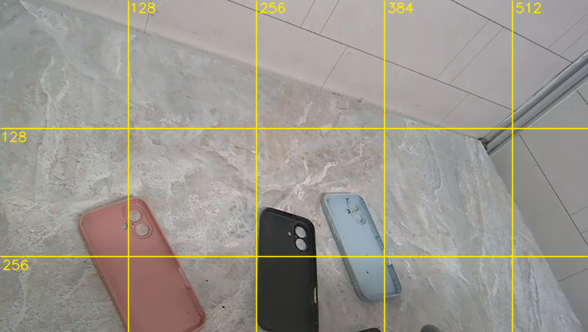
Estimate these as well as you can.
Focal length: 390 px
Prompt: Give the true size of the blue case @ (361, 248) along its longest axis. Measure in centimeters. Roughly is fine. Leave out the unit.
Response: 15

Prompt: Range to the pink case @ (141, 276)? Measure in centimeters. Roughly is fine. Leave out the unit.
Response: 39

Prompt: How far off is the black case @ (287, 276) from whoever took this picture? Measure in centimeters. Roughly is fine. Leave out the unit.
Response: 46

